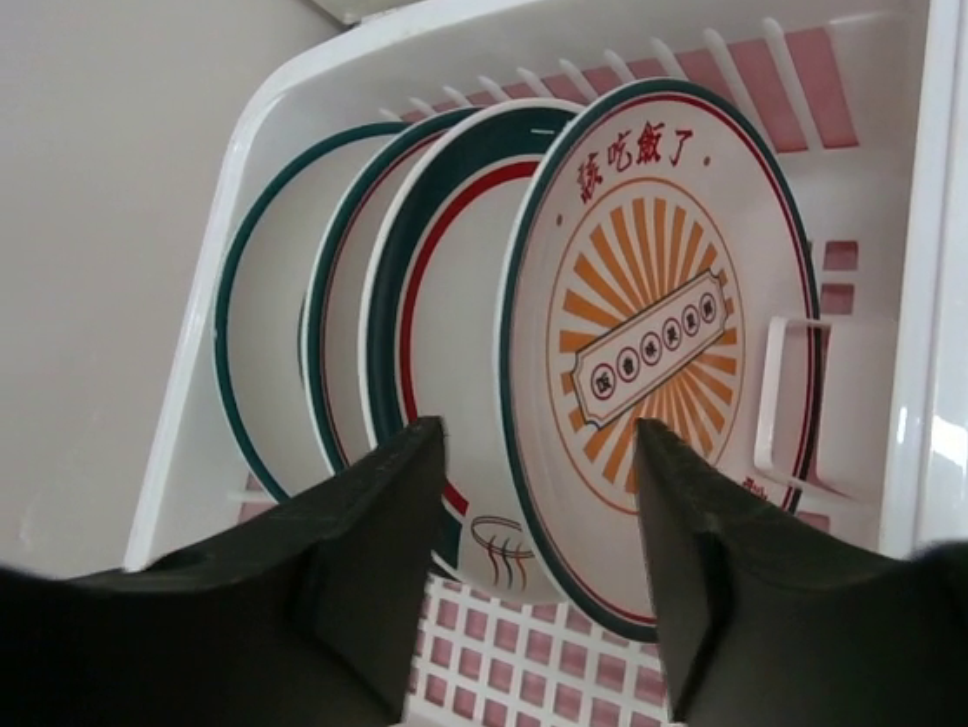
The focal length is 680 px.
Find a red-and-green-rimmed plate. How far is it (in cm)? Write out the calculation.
Location: (456, 331)
Endpoints: (451, 574), (473, 108)
Size in pixels = sqrt((473 - 451)^2 + (574 - 108)^2) = 467 px
Actual size: about 14.4 cm
Distance from the camera = focal length * actual size / size in pixels = 680 * 14.4 / 467 = 21.0 cm
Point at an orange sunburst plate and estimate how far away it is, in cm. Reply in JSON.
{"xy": [661, 331], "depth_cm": 22.5}
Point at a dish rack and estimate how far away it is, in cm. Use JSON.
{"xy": [948, 192], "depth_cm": 15.5}
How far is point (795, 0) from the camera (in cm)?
21.1
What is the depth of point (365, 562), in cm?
9.3
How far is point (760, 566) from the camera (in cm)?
6.7
